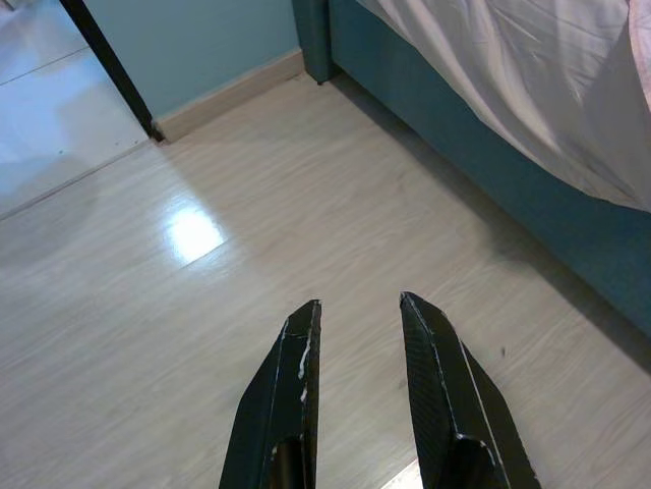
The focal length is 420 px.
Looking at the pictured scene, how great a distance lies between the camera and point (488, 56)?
0.55 meters

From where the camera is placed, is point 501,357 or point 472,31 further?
point 501,357

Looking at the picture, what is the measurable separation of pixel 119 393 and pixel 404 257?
1.852 ft

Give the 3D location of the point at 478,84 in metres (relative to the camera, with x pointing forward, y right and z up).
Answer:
(0.579, 0.207, 0.221)

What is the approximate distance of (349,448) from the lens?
0.63 m

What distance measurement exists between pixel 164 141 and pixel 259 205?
1.093ft

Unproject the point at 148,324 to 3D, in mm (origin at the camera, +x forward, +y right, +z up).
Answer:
(784, -342, -153)

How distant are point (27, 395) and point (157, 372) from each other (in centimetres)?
23.7

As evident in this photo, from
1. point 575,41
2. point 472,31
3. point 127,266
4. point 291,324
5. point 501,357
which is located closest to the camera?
point 291,324

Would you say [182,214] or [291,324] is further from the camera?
[182,214]

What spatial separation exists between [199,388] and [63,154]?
726mm

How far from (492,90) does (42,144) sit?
108.8 cm

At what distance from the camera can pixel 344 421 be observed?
652 mm

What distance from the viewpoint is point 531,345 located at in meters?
0.69

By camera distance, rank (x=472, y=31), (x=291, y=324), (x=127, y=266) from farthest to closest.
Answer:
(x=127, y=266), (x=472, y=31), (x=291, y=324)

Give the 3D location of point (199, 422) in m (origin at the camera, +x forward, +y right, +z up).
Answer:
(0.684, -0.213, -0.294)

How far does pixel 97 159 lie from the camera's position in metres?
1.02

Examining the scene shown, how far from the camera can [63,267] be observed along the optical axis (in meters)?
0.87

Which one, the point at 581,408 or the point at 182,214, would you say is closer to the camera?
the point at 581,408

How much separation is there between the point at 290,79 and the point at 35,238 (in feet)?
2.33

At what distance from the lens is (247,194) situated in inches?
36.08

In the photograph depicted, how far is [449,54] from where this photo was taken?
1.983ft

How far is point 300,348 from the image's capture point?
0.09 m
